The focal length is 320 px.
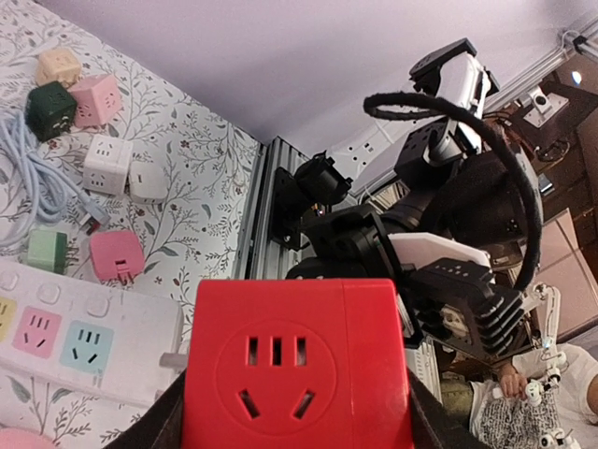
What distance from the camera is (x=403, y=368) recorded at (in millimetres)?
77

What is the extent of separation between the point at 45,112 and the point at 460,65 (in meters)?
0.54

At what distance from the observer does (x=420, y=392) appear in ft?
0.25

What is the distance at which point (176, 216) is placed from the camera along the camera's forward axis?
0.44 meters

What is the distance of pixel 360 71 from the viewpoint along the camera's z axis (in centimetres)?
63.2

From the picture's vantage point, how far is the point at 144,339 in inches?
7.30

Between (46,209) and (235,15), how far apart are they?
0.50 metres

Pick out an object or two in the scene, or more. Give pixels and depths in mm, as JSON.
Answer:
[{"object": "strip", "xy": [94, 313], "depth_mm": 181}, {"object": "socket", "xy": [297, 366], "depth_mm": 79}]

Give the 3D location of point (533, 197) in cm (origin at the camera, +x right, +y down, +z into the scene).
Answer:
(9.6, -0.9, 10.5)

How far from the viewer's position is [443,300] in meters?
0.12

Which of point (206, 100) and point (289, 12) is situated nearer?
point (289, 12)

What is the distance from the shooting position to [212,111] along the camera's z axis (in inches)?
25.12

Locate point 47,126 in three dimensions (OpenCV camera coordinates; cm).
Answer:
(-32.3, -12.1, 31.5)

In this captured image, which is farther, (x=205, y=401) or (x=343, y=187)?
(x=343, y=187)

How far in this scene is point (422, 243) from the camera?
15.9 cm

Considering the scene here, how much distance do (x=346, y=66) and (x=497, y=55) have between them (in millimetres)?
361

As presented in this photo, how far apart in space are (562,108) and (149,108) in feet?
2.92

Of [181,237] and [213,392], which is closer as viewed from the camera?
[213,392]
